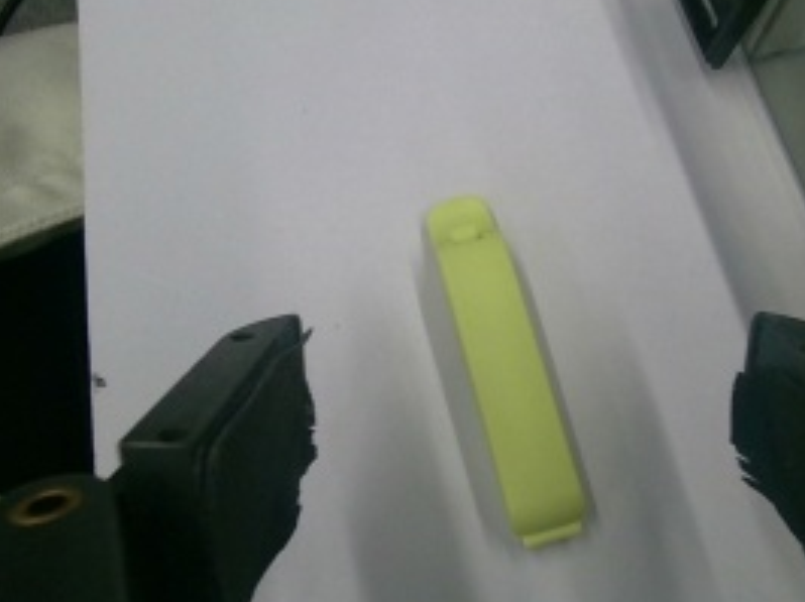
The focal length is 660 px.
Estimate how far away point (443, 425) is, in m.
0.125
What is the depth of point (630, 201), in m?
0.137
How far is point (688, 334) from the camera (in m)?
0.128
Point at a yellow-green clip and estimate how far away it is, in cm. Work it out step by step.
Pixel: (503, 370)
Endpoints: (456, 196), (556, 539)
Span in the image = sqrt((556 - 456)^2 + (539 - 196)^2) = 357 px
Real span: about 6.8 cm
Depth = focal length * real span / span in the image = 660 * 6.8 / 357 = 12.6 cm
